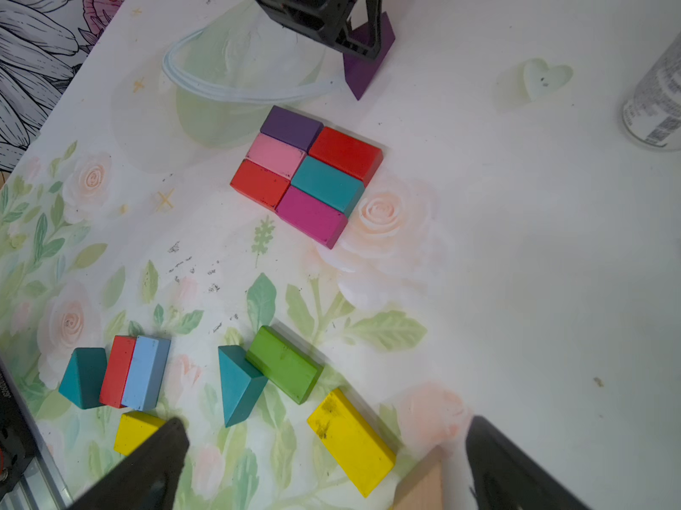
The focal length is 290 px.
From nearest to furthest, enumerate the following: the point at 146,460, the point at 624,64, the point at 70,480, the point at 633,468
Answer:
the point at 146,460
the point at 633,468
the point at 624,64
the point at 70,480

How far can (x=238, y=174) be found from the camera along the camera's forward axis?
279mm

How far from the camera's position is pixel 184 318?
0.27 metres

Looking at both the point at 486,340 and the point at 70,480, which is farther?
the point at 70,480

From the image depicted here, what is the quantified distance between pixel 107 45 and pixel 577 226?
0.62 meters

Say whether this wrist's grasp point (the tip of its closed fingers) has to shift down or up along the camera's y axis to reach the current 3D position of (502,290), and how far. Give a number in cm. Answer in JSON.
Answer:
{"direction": "up", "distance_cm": 3.0}

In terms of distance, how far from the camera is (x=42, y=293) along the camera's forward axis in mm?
336

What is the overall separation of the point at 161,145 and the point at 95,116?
150 mm

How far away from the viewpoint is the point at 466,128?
0.802ft

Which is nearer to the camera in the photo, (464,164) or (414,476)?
(414,476)

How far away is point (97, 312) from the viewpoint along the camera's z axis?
304mm

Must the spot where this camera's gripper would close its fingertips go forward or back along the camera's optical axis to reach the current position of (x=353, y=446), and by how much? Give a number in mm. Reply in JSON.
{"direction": "forward", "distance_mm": 101}

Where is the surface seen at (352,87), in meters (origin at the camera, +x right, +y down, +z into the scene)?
(0.010, -0.142, 0.268)

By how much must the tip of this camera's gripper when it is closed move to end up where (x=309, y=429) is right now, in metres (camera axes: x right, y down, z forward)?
(-0.020, 0.074, 0.125)

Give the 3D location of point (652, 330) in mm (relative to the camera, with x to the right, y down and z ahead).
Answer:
(189, 43, 183)

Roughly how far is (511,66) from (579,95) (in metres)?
0.05

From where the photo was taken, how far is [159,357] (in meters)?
0.26

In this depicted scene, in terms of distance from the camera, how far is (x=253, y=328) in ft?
0.82

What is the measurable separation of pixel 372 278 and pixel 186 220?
0.21m

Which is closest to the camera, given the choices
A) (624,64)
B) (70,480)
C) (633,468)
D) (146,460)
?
(146,460)

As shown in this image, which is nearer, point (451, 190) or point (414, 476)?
point (414, 476)

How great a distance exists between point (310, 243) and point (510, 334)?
0.543 feet

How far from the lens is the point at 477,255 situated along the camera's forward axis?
0.22 m

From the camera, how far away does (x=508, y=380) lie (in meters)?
0.19

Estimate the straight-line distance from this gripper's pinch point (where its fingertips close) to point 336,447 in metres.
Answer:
0.13

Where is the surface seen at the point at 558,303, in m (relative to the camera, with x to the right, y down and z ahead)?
(0.145, 0.031, 0.198)

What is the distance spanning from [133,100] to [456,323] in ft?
1.51
